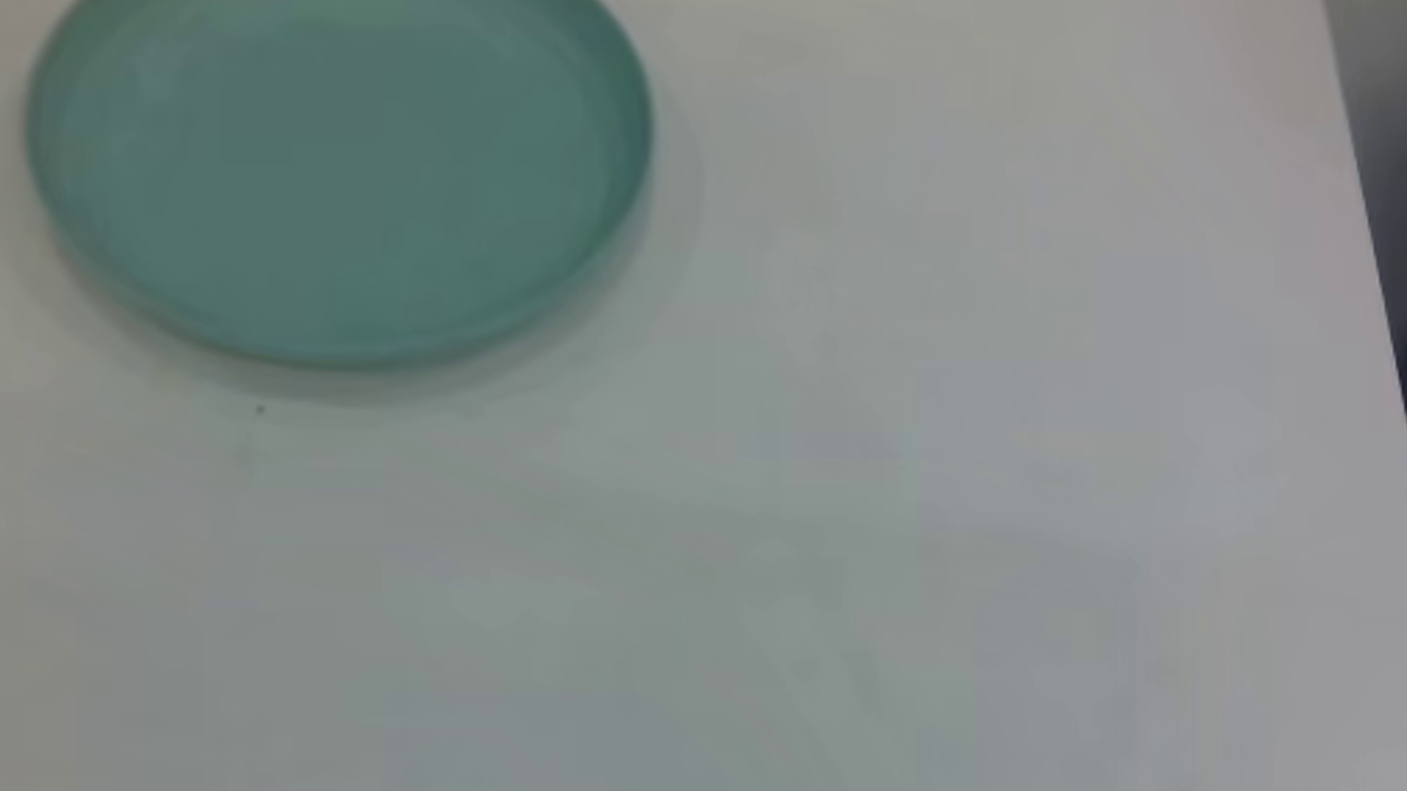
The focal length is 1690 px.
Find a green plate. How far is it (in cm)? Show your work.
Pixel: (335, 135)
Edge pixels: (26, 135), (653, 135)
Apparent size = 653 - 26 = 627 px
True size: about 20.7 cm
Distance from the camera = focal length * true size / apparent size = 1690 * 20.7 / 627 = 55.8 cm
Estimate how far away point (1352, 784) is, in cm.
48.3
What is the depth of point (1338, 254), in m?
0.59
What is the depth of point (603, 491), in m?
0.52
